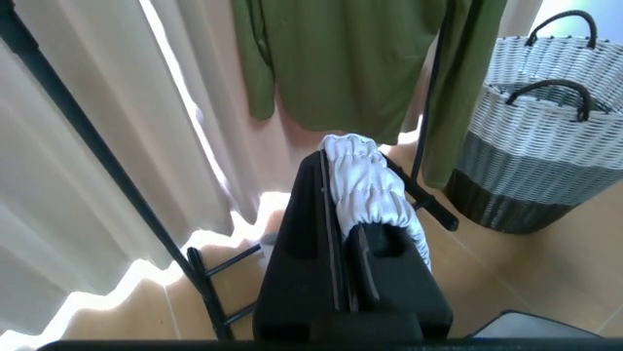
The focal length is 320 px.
From where the camera stands, is the surface at (487, 55) or the surface at (244, 305) closer?
The surface at (487, 55)

From where the camera stands, is the surface at (414, 283) or the surface at (617, 245) closer?
The surface at (414, 283)

How far is the surface at (609, 76) from where the picture was taken? Write numbers in words.
Eighty centimetres

Estimate the distance between the camera and the surface at (110, 221). Write numbers in words.
Eighty-one centimetres

How far are the surface at (110, 221) and the surface at (414, 283) from each other? Write numbers in words.
Ninety-one centimetres

Find the real distance, not the image one, between the surface at (609, 76) and the surface at (617, 245). Write numbers in words.
Forty-seven centimetres

